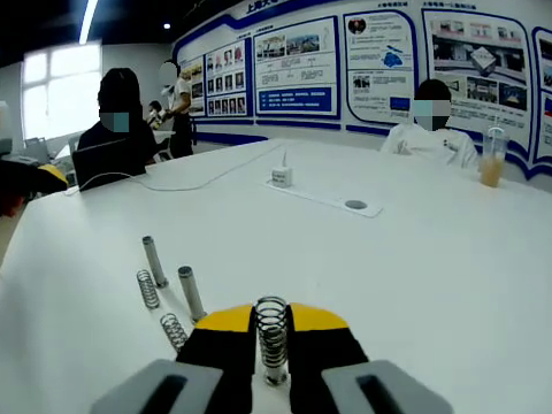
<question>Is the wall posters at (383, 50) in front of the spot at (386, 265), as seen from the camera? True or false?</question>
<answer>false</answer>
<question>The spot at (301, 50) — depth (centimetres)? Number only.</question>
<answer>213.9</answer>
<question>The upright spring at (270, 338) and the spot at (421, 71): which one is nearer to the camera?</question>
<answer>upright spring at (270, 338)</answer>
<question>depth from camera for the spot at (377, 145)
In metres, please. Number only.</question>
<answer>2.018</answer>
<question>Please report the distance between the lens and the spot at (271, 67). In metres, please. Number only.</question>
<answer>2.475</answer>
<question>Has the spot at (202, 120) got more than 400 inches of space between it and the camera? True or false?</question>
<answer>false</answer>
